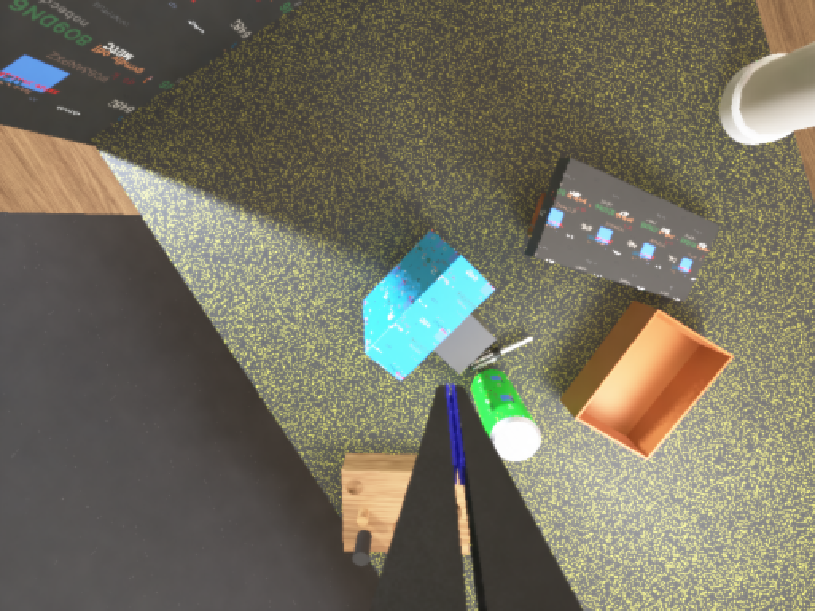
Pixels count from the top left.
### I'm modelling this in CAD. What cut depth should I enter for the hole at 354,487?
7 millimeters

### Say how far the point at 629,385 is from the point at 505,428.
240 millimeters

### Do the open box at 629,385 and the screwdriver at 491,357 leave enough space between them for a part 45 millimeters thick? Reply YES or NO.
YES

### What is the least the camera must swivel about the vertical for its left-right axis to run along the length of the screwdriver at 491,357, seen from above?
27 degrees

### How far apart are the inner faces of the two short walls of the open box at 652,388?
159 millimeters

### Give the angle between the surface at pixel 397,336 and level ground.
9 degrees

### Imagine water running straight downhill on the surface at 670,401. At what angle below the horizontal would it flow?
90 degrees

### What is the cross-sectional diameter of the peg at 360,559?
22 millimeters

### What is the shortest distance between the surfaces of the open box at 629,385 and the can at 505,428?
72 millimeters

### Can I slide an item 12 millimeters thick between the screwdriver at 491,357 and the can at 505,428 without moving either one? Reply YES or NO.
NO

